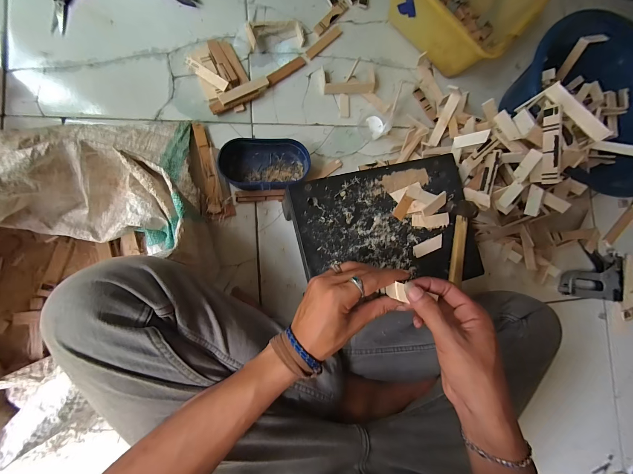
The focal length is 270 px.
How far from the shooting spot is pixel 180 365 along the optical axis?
28.3 centimetres

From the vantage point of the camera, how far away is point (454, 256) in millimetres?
410

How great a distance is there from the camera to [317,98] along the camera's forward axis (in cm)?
54.1

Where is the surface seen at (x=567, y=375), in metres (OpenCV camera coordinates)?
(0.605, 0.333, 0.648)

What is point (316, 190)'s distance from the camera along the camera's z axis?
0.391m

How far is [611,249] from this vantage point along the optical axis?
2.097ft

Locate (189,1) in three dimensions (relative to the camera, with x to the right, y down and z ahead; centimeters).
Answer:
(-23.8, -44.0, 50.4)

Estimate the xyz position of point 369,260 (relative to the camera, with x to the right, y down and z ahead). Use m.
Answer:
(0.078, 0.034, 0.398)

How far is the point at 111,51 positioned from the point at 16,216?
1.070 feet

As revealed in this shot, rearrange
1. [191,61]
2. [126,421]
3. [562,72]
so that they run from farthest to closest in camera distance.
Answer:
[562,72] → [191,61] → [126,421]

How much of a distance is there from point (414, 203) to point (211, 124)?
38.8cm

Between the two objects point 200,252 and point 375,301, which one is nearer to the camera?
point 375,301

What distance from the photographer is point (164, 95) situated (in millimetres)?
489

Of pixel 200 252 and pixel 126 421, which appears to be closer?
pixel 126 421

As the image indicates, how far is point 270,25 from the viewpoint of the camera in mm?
525

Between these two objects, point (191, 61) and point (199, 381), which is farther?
point (191, 61)

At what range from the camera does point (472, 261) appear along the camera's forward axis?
425 mm

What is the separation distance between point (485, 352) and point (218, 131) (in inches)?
20.43

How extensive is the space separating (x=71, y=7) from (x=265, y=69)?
339 mm

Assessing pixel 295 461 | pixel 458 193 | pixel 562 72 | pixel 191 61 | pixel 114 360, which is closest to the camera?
pixel 114 360

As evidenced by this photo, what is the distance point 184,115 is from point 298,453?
0.560m

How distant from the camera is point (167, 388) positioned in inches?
11.18

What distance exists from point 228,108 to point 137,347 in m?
0.420
